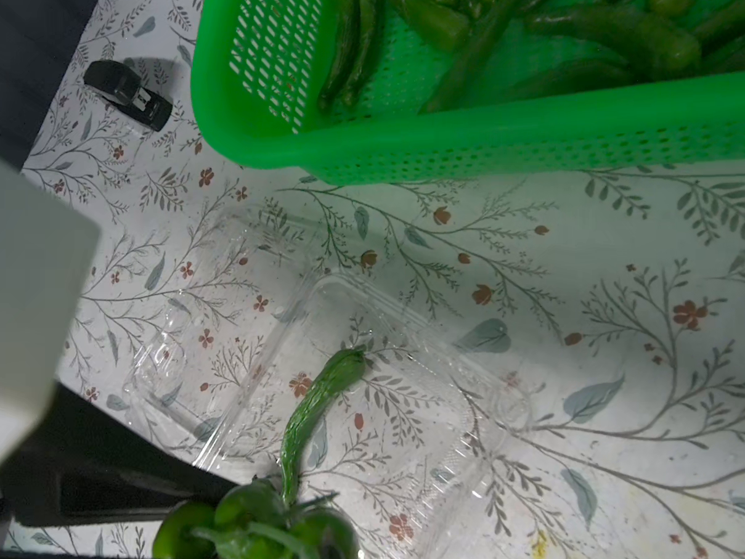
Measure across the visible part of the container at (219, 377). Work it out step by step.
Real size ~ 26.2 cm
Opposite edges: (164, 310), (448, 513)
Size in the image = sqrt((448 - 164)**2 + (513 - 310)**2) = 349 px
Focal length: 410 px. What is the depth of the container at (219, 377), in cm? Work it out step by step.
Distance from the camera = focal length * real size / size in the image = 410 * 26.2 / 349 = 30.8 cm
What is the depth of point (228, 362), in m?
0.317
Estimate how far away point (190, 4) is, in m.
0.417
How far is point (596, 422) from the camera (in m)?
0.215
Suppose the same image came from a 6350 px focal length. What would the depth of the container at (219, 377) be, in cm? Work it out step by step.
Distance from the camera = focal length * real size / size in the image = 6350 * 26.2 / 349 = 476.7 cm
